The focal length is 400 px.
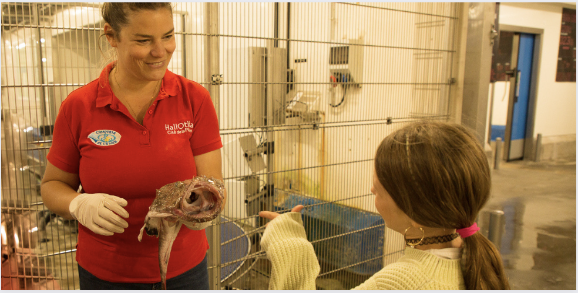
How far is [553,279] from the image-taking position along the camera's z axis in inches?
120

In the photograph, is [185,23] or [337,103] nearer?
[185,23]

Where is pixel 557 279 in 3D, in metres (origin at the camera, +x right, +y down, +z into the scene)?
(2.06, 1.02, 3.05)

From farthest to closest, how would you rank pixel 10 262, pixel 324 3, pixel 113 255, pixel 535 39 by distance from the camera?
pixel 535 39, pixel 324 3, pixel 10 262, pixel 113 255

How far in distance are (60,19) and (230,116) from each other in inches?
35.9

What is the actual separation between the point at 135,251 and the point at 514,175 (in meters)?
6.77

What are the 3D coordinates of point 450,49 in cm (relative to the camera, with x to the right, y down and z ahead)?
(130, -78, 319)

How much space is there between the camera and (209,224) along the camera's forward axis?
1.26m

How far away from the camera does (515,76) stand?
23.7ft

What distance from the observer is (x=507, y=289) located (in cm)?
99

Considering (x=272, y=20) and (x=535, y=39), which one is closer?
(x=272, y=20)

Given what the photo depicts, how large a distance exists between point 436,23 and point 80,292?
9.63 feet

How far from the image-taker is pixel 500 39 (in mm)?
7078

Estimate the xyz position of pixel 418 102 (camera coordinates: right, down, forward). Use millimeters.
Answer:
(1002, -339, 3066)

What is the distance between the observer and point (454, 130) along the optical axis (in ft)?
3.17

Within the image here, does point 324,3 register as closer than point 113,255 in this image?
No

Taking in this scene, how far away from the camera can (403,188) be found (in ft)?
3.18

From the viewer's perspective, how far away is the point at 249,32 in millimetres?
2195

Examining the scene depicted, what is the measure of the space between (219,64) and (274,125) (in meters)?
0.48

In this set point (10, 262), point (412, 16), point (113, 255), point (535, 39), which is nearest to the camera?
point (113, 255)

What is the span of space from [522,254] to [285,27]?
2919mm

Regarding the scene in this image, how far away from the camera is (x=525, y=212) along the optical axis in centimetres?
471

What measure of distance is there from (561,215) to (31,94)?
526cm
